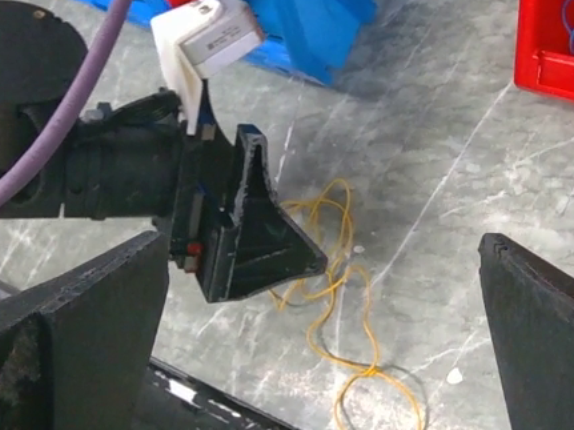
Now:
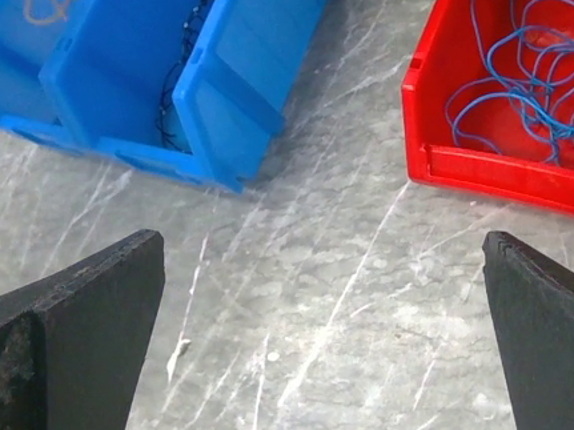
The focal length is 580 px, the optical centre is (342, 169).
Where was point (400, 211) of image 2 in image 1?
[498, 115]
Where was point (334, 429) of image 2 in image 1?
[418, 322]
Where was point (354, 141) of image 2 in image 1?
[452, 35]
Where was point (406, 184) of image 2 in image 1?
[507, 87]
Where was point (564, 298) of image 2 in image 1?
on the gripper
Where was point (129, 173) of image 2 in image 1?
hidden
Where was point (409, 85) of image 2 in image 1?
out of view
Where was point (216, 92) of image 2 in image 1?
out of view
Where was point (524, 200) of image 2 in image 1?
out of view
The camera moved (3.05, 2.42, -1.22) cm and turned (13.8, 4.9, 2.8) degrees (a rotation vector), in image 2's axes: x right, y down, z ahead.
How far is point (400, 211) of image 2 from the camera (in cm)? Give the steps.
In image 1: (498, 115)
Lens distortion: small
Without the rotation = (498, 115) rotated by (-13.8, -4.9, -2.8) degrees = (447, 249)
Disparity in x = 447 - 400 = 47 px
Pixels from centre = 447 - 342 = 105 px
Depth = (focal length × move right - pixels from centre × move ahead) / disparity = (580 × 3.05 - 105 × (-1.22)) / 47 = (1769 - (-128.1)) / 47 = 1897.1 / 47 = 40.4 cm
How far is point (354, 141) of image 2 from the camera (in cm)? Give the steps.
In image 1: (452, 35)
Lens distortion: small
Without the rotation = (452, 35) rotated by (-13.8, -4.9, -2.8) degrees = (396, 174)
Disparity in x = 396 - 354 = 42 px
Pixels from centre = 396 - 342 = 54 px
Depth = (focal length × move right - pixels from centre × move ahead) / disparity = (580 × 3.05 - 54 × (-1.22)) / 42 = (1769 - (-65.88)) / 42 = 1834.88 / 42 = 43.7 cm
